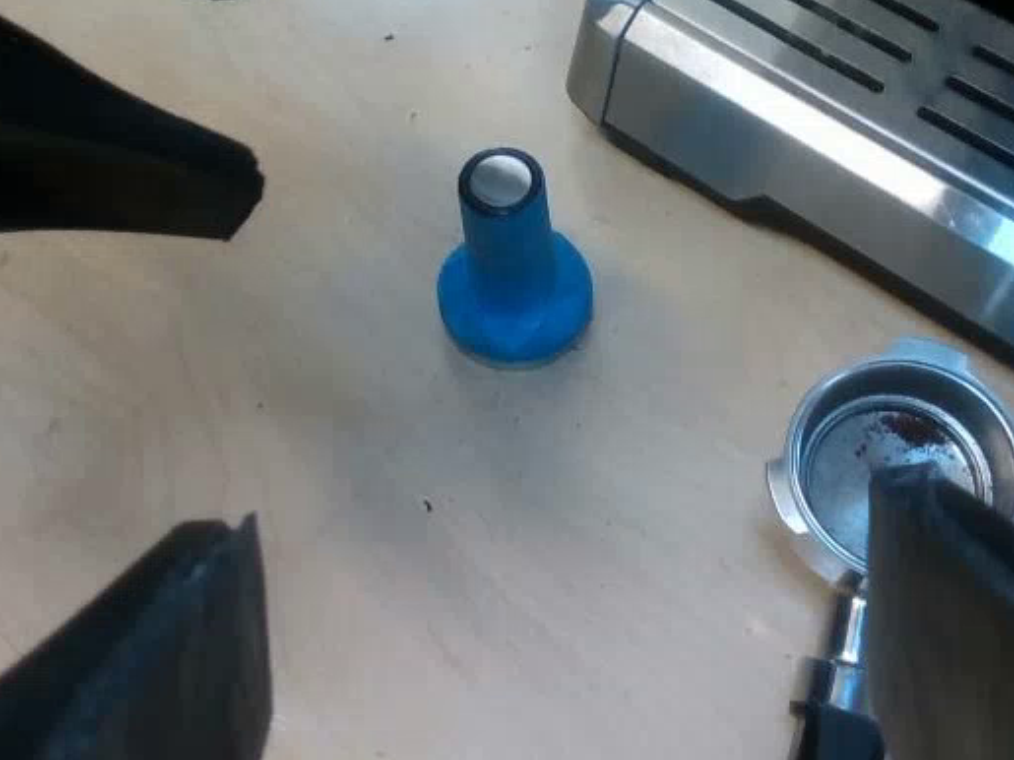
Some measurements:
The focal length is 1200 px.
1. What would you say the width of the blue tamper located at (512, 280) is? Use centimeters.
Around 4.4 cm across.
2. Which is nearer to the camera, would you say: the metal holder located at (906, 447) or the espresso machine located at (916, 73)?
the metal holder
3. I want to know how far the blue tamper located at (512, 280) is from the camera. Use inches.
Depth: 14.2 in.
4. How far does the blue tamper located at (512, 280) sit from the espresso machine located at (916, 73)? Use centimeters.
Approximately 13.9 cm.
